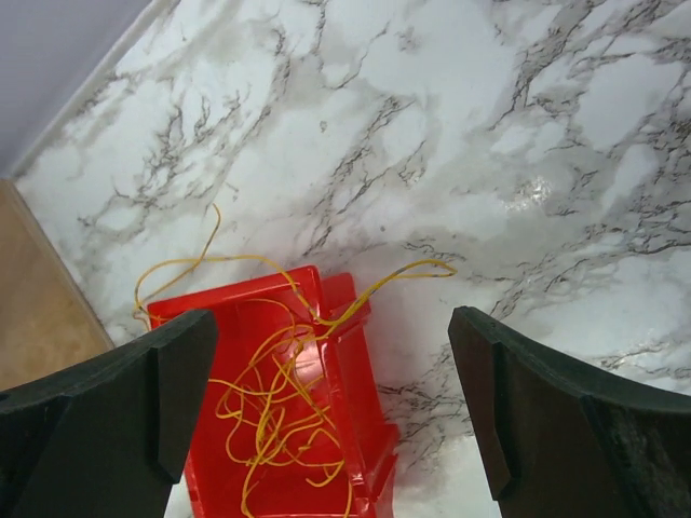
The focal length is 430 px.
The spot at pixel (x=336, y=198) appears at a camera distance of 12in.
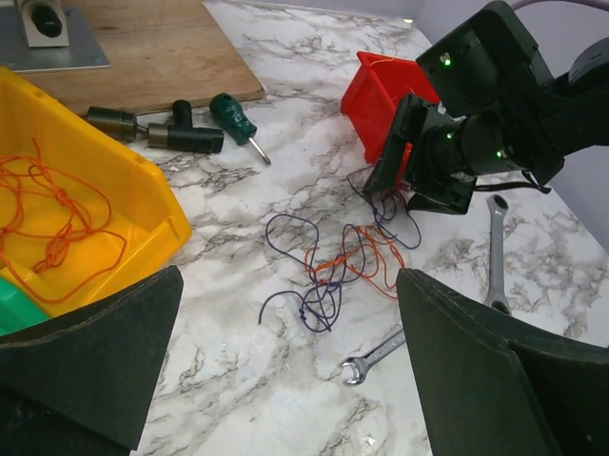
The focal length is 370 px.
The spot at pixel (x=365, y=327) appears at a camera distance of 15in.
